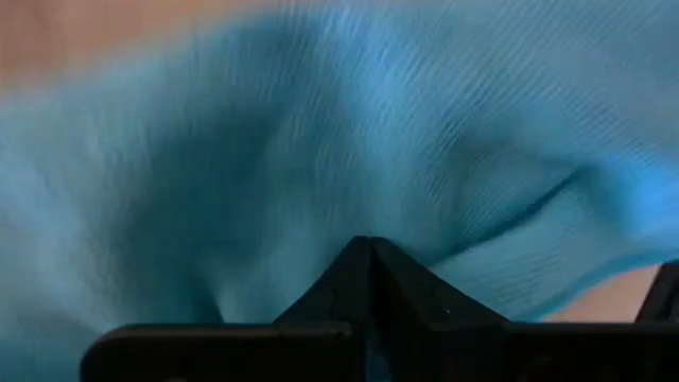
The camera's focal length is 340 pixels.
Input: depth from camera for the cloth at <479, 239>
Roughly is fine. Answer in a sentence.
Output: The depth is 4 inches.
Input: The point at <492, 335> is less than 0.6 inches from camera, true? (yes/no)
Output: No.
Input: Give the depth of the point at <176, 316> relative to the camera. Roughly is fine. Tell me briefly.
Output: About 4 inches.
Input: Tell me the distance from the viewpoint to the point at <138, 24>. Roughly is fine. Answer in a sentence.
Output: The point at <138, 24> sits about 3 inches away.
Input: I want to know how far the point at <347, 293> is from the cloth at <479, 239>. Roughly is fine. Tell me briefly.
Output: Close to 2 inches.
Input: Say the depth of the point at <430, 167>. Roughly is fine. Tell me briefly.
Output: Close to 4 inches.
